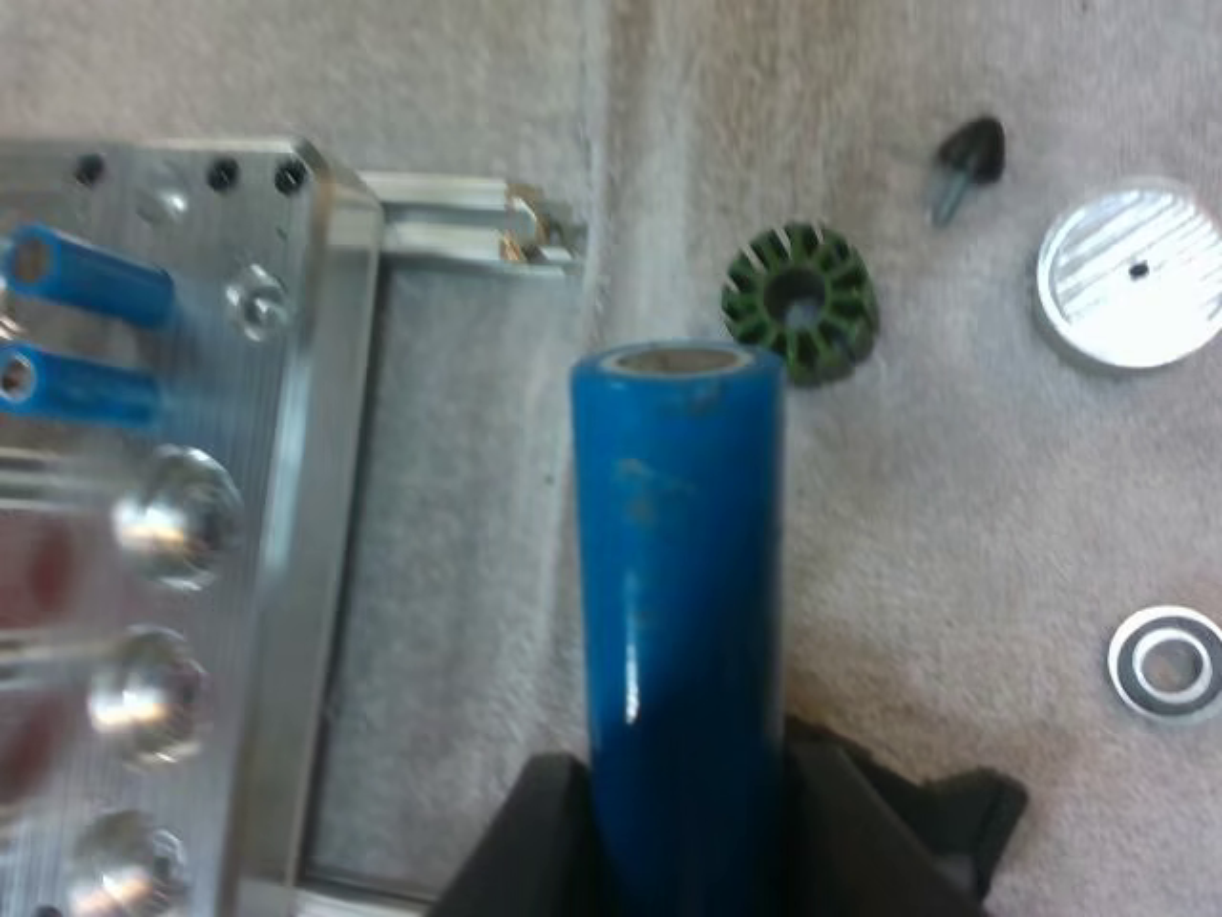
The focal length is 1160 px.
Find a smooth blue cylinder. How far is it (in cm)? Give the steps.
Location: (48, 266)
Edge pixels: (81, 309), (97, 250)
Span in the image = sqrt((97 - 81)^2 + (309 - 250)^2) = 61 px
True span ≈ 1.6 cm
Depth = focal length * true span / span in the image = 1160 * 1.6 / 61 = 30.4 cm
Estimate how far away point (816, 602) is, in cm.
34.6
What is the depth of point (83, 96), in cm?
42.4
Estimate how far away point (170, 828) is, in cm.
33.0
